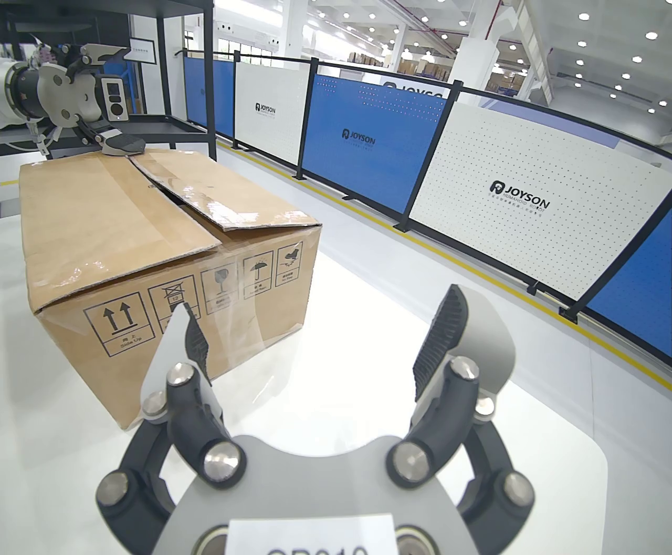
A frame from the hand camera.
closer to camera: pixel column 545, row 204 or pixel column 354, row 92? Tell me briefly.
That's pixel column 545, row 204.

What is the true 3D distance from pixel column 239, row 325 to pixel column 305, row 380 (meters)? Tell me briefly.
roughly 0.11 metres

Depth to pixel column 596, row 208, please. I need it in meters. Tell me briefly.
That's 1.48 metres.

Along the viewing direction, how far away is pixel column 305, row 380 (meters)? Tell me briefly.
About 0.31 metres.

Given pixel column 512, row 408 and pixel column 239, row 325, return the one farther from the camera. Tell me briefly.
Looks like pixel column 512, row 408.

